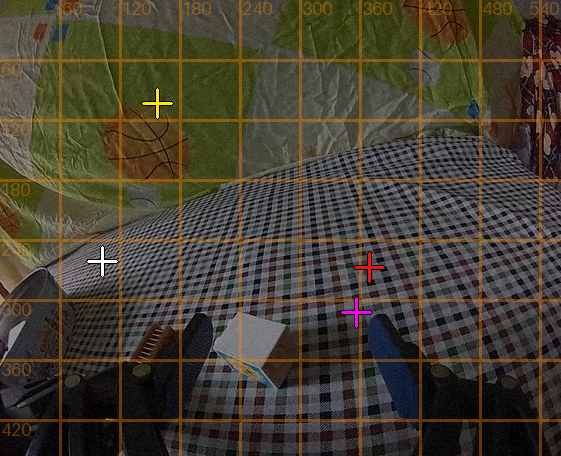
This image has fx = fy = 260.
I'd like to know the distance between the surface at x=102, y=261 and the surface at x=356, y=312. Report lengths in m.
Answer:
0.425 metres
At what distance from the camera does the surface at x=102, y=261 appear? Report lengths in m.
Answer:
0.381 metres
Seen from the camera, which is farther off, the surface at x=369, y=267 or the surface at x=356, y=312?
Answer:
the surface at x=369, y=267
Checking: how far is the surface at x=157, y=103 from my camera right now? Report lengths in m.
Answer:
0.346 metres
